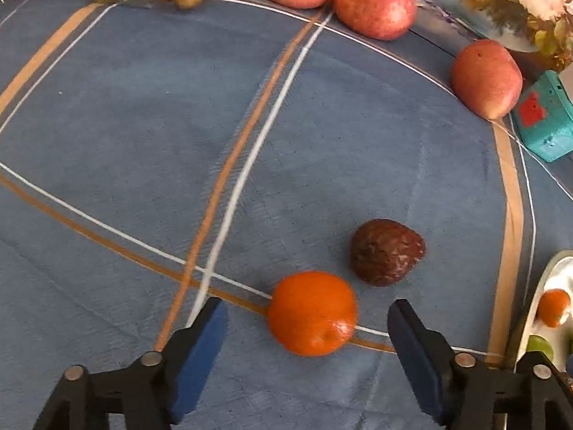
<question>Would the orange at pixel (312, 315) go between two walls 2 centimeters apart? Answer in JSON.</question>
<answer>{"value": false}</answer>
